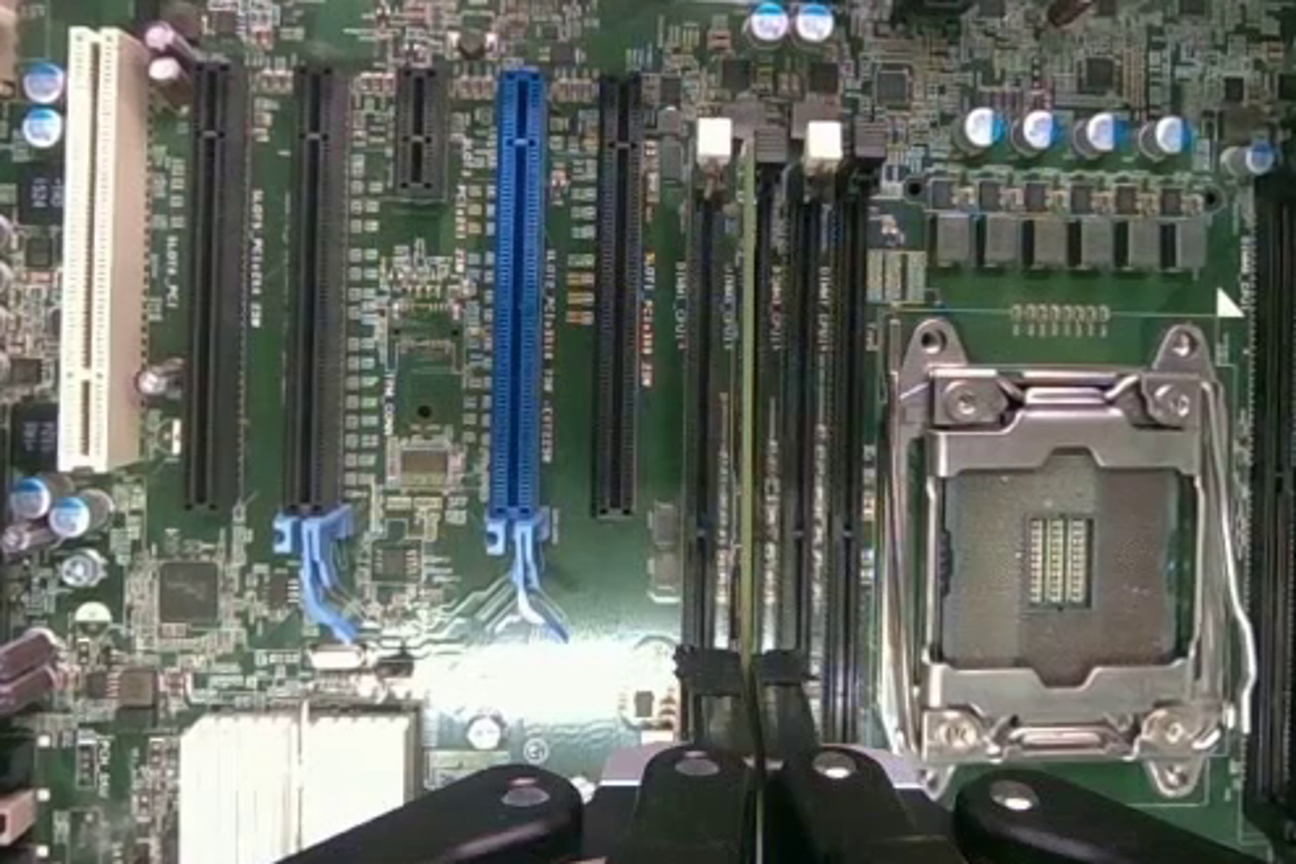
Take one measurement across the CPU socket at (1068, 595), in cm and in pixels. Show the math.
Real size: about 8.4 cm
Edges: (1065, 758), (1073, 368)
Size in the image = sqrt((1073 - 1065)^2 + (758 - 368)^2) = 390 px
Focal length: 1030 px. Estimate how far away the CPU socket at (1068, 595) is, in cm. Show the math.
Depth = focal length * real size / size in the image = 1030 * 8.4 / 390 = 22.2 cm
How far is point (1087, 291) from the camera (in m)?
0.226
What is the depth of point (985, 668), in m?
0.219
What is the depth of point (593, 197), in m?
0.219
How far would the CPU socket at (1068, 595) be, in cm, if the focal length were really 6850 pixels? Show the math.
Depth = focal length * real size / size in the image = 6850 * 8.4 / 390 = 147.5 cm
